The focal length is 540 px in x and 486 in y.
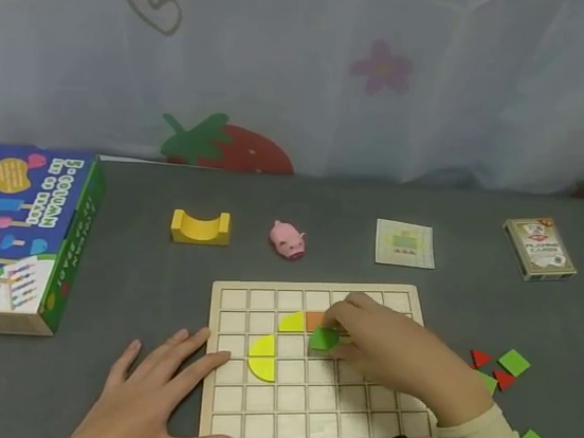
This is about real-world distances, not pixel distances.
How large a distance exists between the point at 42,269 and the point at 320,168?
36.6cm

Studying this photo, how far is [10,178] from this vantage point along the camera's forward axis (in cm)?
59.5

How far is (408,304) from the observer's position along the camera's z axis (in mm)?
577

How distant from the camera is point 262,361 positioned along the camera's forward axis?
1.722 feet

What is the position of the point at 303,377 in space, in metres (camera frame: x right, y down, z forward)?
(0.012, 0.171, 0.517)

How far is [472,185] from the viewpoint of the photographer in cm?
74.0

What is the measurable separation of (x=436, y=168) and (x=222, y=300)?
0.35 m

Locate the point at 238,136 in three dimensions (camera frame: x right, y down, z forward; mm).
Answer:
(-62, -109, 669)

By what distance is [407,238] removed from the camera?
643 millimetres

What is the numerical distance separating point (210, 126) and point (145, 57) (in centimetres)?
11.0

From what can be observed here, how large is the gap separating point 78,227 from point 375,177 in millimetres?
376

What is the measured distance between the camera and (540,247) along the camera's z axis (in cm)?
62.6

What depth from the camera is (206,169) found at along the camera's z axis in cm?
71.4

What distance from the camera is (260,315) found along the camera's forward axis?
1.843 ft

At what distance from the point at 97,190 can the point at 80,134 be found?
9.5cm

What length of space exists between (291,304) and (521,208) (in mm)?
361

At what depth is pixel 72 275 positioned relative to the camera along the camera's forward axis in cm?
57.3

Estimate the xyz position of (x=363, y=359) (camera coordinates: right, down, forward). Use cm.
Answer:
(6.0, 13.1, 44.5)
